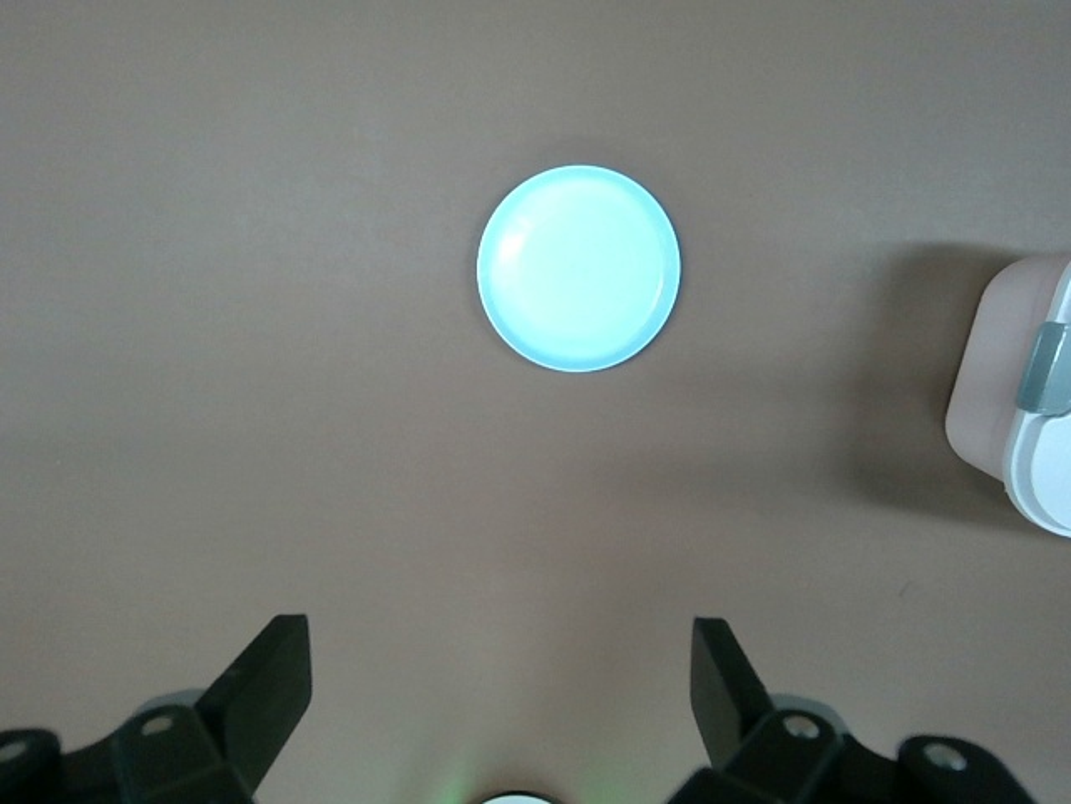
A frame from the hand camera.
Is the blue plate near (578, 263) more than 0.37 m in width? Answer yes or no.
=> no
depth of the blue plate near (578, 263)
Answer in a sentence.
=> The estimated depth of the blue plate near (578, 263) from the camera is 603 mm.
